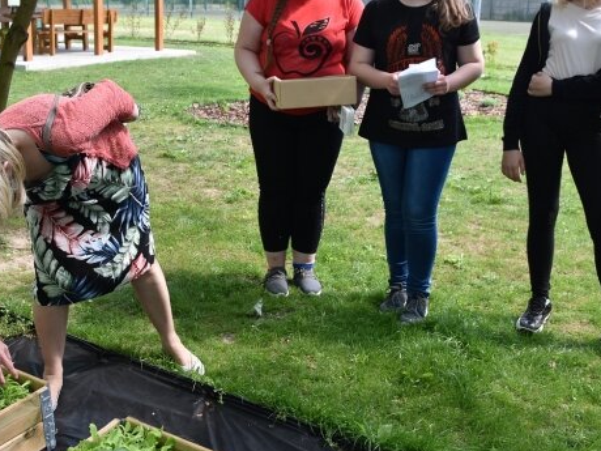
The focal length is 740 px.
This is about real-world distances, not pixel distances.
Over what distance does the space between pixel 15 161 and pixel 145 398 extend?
1179mm

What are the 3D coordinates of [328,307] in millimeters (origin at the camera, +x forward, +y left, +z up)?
(3592, -132, -395)

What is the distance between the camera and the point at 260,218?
3.71 m

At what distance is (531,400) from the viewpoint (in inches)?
113

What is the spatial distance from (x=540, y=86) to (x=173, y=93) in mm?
7740

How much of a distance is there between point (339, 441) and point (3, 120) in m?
1.52

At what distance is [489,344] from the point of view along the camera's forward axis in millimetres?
3257

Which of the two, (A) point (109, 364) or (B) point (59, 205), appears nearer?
(B) point (59, 205)

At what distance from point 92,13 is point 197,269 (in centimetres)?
1220

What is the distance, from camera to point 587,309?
3.70m

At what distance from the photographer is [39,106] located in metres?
2.22

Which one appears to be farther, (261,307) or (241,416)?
(261,307)

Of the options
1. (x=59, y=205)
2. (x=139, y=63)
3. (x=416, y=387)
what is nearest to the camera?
(x=59, y=205)

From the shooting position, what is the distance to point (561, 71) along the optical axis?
3.03 m

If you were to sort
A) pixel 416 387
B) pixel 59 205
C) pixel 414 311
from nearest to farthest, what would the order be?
pixel 59 205 → pixel 416 387 → pixel 414 311

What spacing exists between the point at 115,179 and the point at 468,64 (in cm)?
155

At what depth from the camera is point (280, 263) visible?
3761 mm

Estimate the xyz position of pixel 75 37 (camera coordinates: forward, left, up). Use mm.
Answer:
(15305, 4698, 3930)

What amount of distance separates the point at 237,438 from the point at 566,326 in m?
1.74

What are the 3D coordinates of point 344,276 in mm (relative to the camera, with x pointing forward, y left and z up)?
(4006, -229, -272)

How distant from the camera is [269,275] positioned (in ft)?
12.4

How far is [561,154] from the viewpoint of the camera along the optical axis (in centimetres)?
314

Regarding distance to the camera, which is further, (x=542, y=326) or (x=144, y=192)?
(x=542, y=326)
